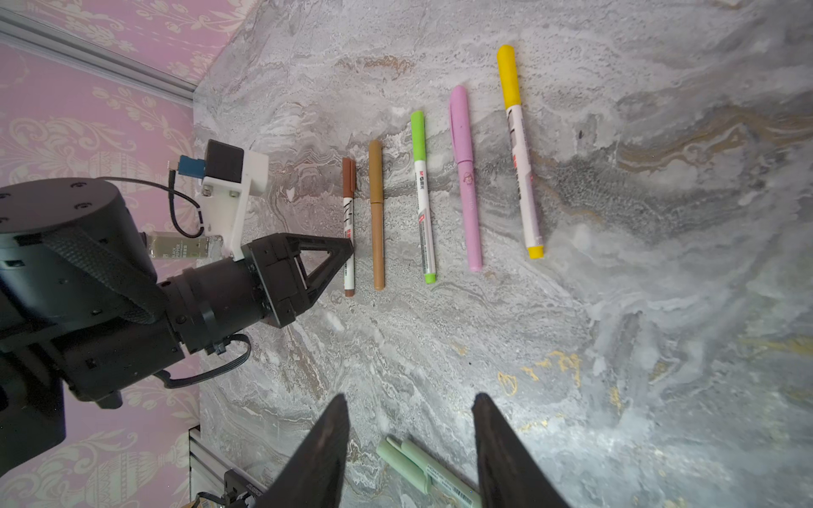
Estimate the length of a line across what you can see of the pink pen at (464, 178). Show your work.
Physical size ≈ 13.6 cm
Edges: (456, 87), (474, 271)
Apparent size = √((474 − 456)² + (271 − 87)²) = 185 px
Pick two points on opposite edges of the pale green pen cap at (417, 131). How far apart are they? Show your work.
Physical size ≈ 4.1 cm
Edges: (416, 111), (419, 160)
Apparent size = √((419 − 416)² + (160 − 111)²) = 49 px
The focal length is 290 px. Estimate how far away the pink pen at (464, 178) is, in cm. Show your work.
Depth = focal length × physical size ÷ apparent size = 290 × 13.6 ÷ 185 = 21.3 cm
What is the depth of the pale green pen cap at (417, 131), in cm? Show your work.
Depth = focal length × physical size ÷ apparent size = 290 × 4.1 ÷ 49 = 24.3 cm
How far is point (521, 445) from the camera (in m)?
0.07
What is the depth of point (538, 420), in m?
0.20
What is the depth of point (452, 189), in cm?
24.0
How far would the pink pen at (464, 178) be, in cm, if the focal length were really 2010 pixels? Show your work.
Depth = focal length × physical size ÷ apparent size = 2010 × 13.6 ÷ 185 = 147.8 cm
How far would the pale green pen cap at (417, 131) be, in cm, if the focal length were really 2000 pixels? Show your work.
Depth = focal length × physical size ÷ apparent size = 2000 × 4.1 ÷ 49 = 167.3 cm
